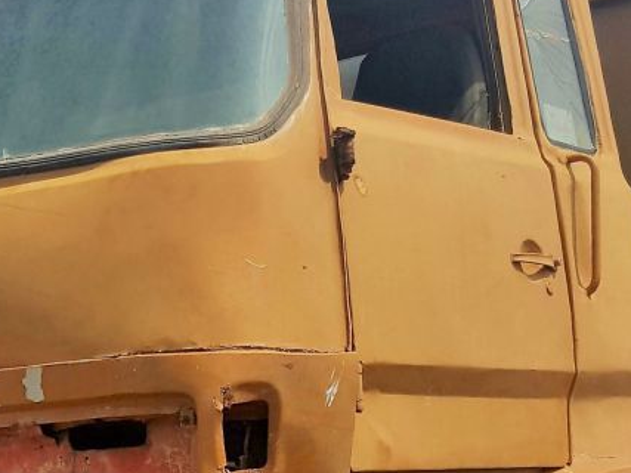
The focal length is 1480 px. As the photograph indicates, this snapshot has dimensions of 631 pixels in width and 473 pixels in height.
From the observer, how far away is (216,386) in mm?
2840

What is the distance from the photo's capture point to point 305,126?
3141mm

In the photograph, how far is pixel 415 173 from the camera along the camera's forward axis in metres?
3.42

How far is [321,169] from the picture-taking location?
3.15m

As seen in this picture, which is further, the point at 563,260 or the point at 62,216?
the point at 563,260

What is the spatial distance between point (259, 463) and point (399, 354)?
0.45 m

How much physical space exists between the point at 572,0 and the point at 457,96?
70cm

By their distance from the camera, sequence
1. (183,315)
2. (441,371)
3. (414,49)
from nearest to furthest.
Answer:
(183,315), (441,371), (414,49)

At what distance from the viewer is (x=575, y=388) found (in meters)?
3.85

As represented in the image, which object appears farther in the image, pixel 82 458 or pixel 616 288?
pixel 616 288

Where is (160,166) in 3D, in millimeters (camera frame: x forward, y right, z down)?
(2964, -309, -140)

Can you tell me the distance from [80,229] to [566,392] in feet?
4.79

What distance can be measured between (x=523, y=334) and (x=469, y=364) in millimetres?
243

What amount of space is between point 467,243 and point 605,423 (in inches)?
30.8

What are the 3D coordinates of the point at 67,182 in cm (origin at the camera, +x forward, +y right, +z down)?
(305, -51, -11)

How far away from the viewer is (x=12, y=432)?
9.95 feet

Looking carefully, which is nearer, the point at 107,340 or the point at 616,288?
the point at 107,340

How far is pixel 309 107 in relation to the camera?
3.17 meters

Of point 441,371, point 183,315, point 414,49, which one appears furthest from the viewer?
point 414,49

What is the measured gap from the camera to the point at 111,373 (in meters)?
2.86

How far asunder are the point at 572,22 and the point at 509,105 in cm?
61

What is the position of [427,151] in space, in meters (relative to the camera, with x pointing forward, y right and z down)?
(3.48, 0.26, -0.20)

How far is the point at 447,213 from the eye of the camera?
3.48 meters
